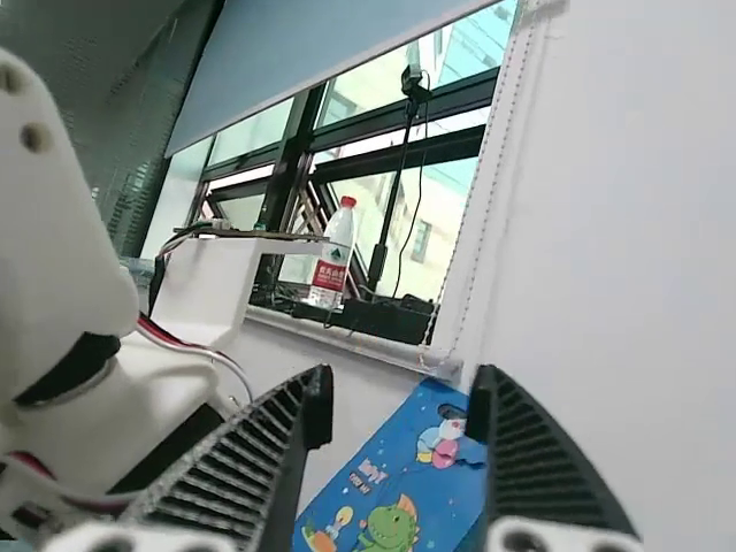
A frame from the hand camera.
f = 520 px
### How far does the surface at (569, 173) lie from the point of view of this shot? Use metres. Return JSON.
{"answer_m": 0.606}

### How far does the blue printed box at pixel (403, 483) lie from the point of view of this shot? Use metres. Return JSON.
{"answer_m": 0.553}

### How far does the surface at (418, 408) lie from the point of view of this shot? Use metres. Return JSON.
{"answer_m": 0.616}

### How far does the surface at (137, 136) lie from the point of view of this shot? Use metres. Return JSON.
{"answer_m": 2.382}

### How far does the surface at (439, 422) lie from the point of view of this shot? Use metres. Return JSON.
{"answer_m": 0.583}

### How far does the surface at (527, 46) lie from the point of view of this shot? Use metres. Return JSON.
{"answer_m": 0.734}

